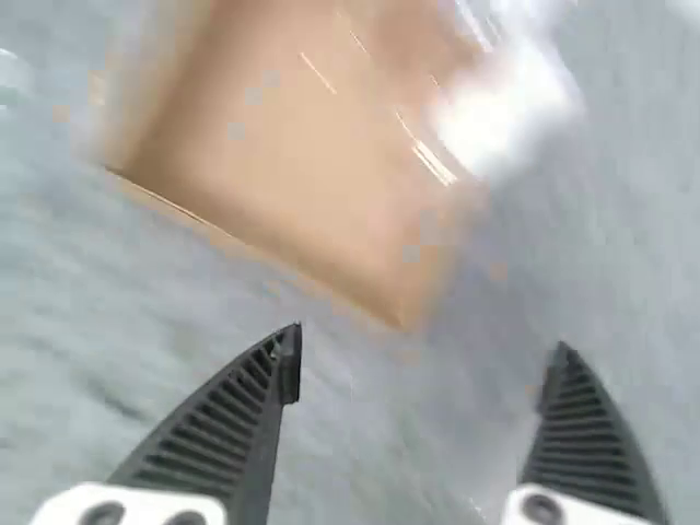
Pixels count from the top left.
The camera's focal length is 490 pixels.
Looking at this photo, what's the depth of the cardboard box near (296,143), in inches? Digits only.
10.7
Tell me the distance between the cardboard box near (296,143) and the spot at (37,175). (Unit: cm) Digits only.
12.9
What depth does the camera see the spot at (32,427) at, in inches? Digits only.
9.3
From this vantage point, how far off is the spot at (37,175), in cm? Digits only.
24.4
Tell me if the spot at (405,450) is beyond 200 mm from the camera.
Yes
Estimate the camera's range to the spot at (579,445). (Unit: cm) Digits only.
8.9
